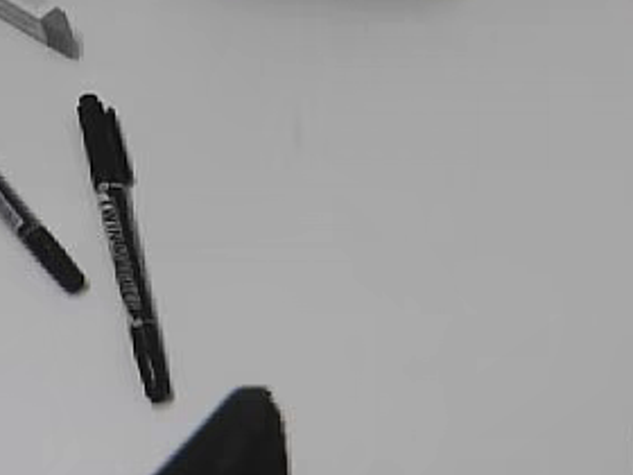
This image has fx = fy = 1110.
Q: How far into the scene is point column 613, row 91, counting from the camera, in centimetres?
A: ~45.8 centimetres
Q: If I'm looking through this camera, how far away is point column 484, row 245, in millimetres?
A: ~412 millimetres
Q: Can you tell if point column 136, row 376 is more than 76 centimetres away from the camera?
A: No
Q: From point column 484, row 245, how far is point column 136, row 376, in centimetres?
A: ~13.2 centimetres
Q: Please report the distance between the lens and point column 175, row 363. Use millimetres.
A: ~388 millimetres
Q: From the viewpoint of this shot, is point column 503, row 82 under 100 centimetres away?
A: Yes
